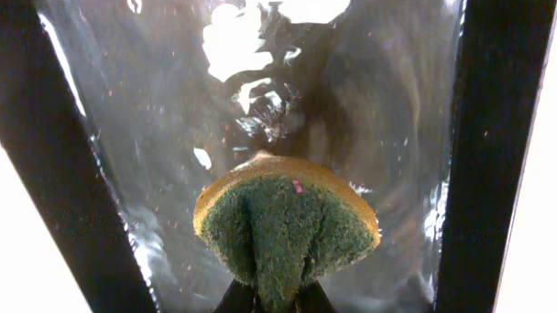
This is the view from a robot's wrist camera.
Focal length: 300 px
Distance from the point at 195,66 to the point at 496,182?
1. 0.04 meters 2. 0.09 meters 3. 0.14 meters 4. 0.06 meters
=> 3
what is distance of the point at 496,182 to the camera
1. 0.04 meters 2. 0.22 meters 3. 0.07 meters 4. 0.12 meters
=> 4
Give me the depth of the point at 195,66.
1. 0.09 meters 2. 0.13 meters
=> 2
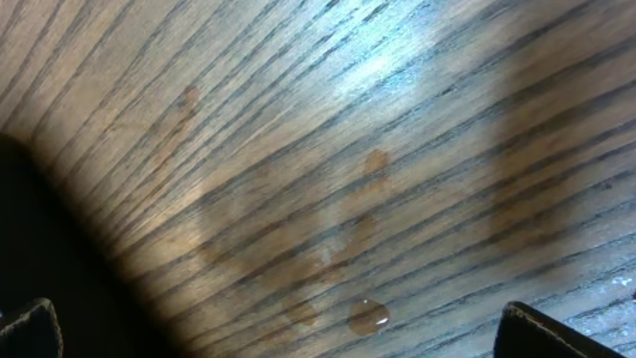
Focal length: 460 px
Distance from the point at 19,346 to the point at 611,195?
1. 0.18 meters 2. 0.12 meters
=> 2
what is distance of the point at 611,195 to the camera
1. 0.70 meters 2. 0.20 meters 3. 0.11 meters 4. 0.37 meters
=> 3
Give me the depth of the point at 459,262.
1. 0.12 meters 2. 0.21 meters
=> 1
